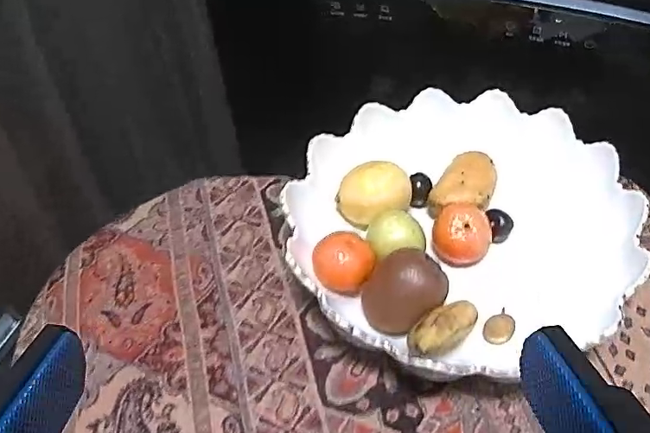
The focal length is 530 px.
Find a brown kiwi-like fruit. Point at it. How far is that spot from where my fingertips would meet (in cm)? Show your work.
Where the fingertips would meet: pixel (301, 317), depth ≈ 13.1 cm
Brown kiwi-like fruit: pixel (406, 283), depth ≈ 34.4 cm
Forward = object depth − fingertip depth = 34.4 − 13.1 = 21.3 cm
Right of the fingertips ≈ 6.9 cm
Down from the fingertips ≈ 3.5 cm
Distance = √(forward² + right² + down²) = √(21.3² + 6.9² + 3.5²) = 22.7 cm
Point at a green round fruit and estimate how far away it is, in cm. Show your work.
Position in the image: (392, 232)
Edges: (366, 238), (421, 227)
Span in the image = √((421 − 366)² + (238 − 227)²) = 56 px
Actual span ≈ 4.3 cm
Distance from the camera = focal length × actual span ÷ span in the image = 530 × 4.3 ÷ 56 = 40.7 cm
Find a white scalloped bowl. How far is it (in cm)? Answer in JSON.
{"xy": [570, 264], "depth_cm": 38.9}
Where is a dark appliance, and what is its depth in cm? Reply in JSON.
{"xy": [334, 10], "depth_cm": 56.8}
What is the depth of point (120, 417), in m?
0.346
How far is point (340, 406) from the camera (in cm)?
34.3
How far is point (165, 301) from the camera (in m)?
0.426
